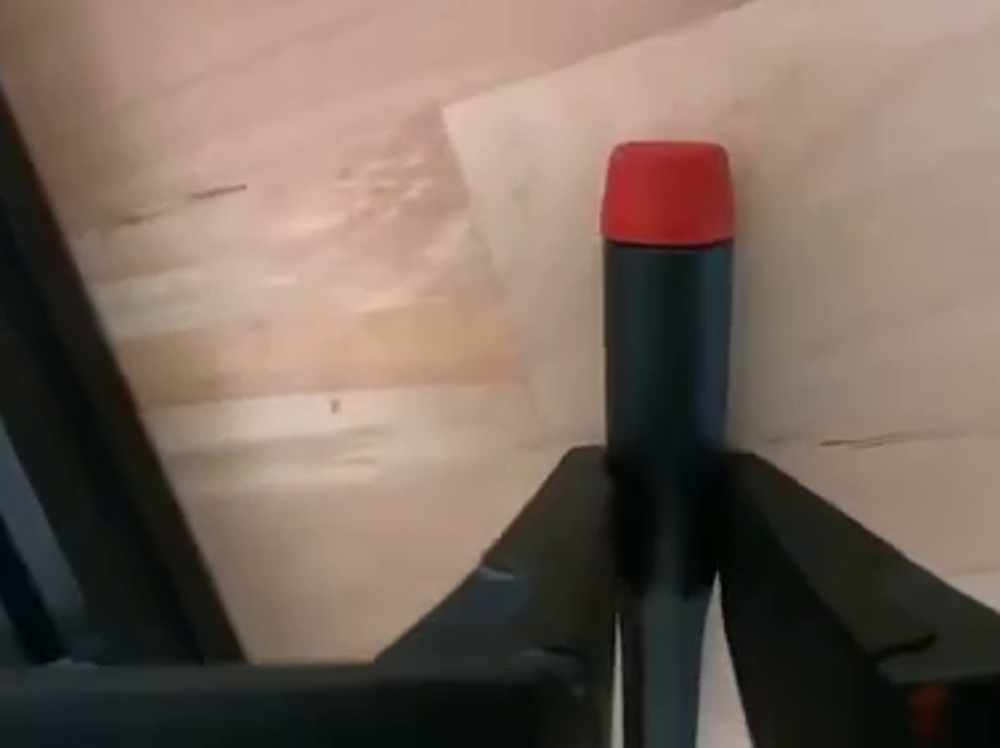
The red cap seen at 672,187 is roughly 1.3 centimeters across.
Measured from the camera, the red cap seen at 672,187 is 8.5 centimeters away.
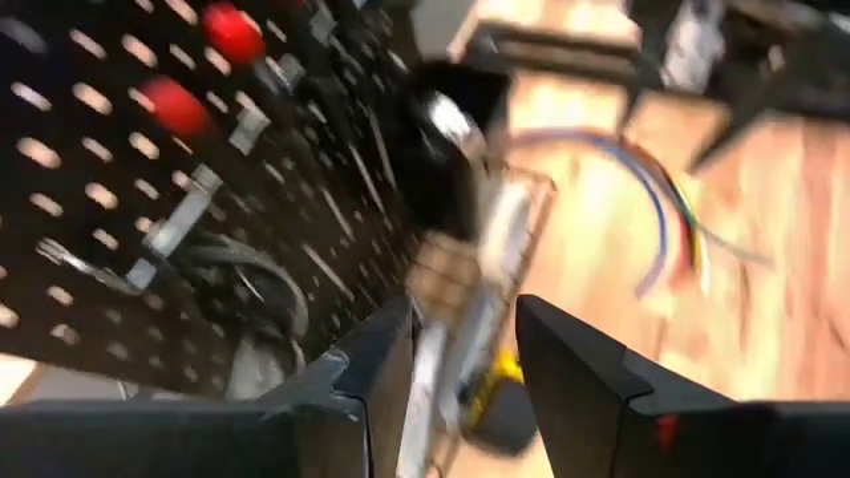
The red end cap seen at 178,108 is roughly 1.7 centimeters across.
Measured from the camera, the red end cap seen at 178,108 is 17.4 centimeters away.
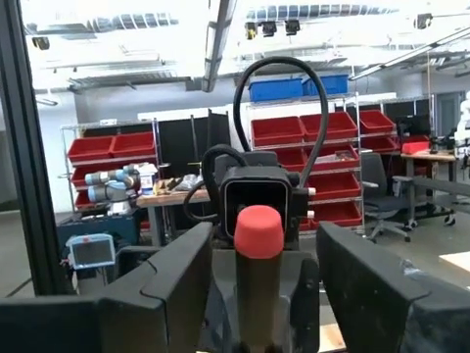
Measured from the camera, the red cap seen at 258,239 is 10.0 centimeters away.
